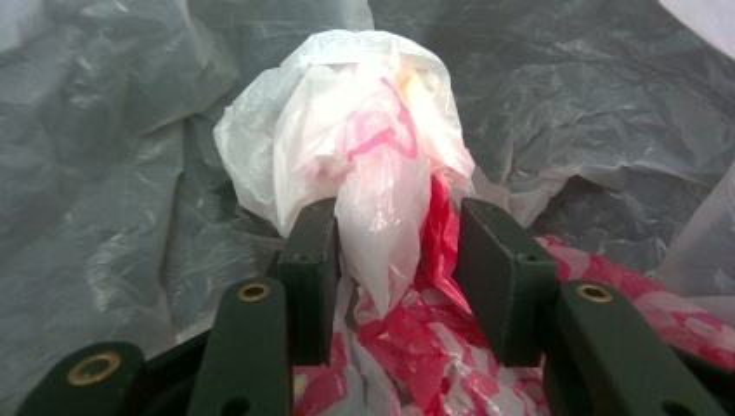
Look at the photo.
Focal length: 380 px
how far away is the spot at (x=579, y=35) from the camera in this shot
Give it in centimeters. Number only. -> 14.3
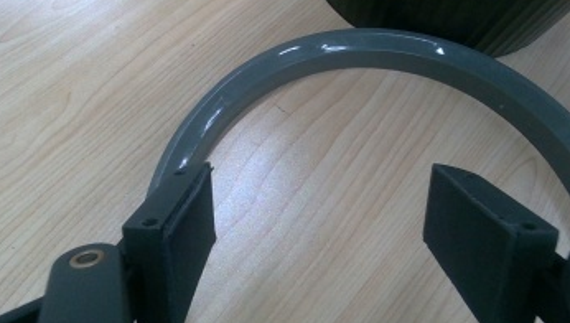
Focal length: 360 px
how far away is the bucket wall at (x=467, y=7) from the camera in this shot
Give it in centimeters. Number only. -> 19.7
